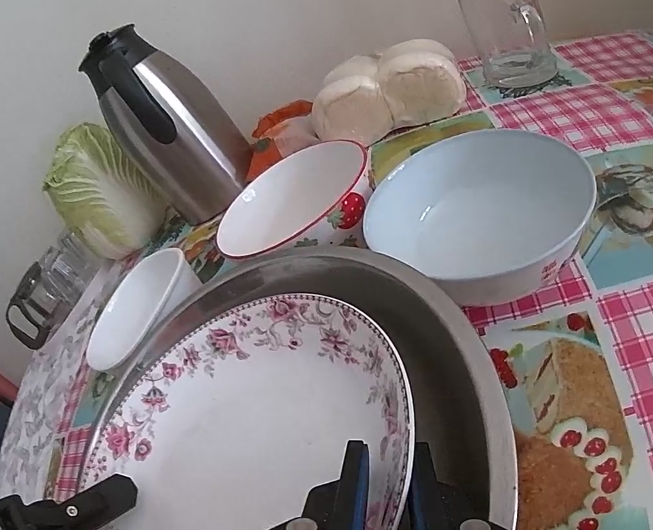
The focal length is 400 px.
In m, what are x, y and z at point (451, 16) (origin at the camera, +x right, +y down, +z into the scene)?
(0.152, -0.357, 0.449)

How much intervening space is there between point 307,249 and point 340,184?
0.079m

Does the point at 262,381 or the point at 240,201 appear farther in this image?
the point at 240,201

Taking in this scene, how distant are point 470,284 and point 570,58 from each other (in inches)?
15.73

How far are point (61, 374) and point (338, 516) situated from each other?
0.553m

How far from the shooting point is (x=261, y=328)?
7.62 inches

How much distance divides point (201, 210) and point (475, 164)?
34.9cm

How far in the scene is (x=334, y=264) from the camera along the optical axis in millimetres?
184

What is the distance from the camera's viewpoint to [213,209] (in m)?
0.465

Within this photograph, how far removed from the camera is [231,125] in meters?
0.462

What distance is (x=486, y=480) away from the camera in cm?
8.5

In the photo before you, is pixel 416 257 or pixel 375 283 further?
pixel 416 257

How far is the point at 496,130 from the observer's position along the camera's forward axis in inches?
7.87

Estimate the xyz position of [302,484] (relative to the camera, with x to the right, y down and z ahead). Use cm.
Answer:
(-1.1, 8.2, 13.3)

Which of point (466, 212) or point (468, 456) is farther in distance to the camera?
point (466, 212)

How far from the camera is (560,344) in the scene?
15.6 centimetres

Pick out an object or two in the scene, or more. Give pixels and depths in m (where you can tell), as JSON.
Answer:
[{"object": "glass mug", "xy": [510, 32]}, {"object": "glass jar", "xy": [49, 289]}, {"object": "pale blue bowl", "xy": [478, 218], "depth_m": 0.201}, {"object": "wide steel pan", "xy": [459, 359], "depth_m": 0.116}, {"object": "plain white bowl", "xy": [138, 314], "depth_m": 0.326}, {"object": "red-rimmed strawberry bowl", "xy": [298, 205], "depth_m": 0.287}]

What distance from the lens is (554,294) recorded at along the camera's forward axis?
0.575 ft
